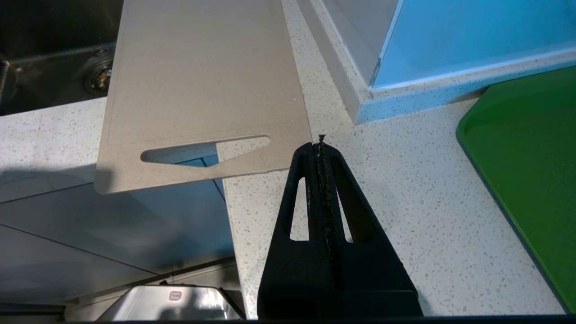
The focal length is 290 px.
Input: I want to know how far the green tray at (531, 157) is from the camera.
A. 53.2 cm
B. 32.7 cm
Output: B
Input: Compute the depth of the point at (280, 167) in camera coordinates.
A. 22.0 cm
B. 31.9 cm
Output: B
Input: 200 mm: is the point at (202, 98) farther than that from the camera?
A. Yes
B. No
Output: A
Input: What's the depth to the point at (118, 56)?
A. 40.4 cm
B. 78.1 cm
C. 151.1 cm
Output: A
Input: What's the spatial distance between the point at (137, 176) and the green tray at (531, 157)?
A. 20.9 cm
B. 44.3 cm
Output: B
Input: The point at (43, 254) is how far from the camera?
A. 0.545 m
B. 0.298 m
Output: A
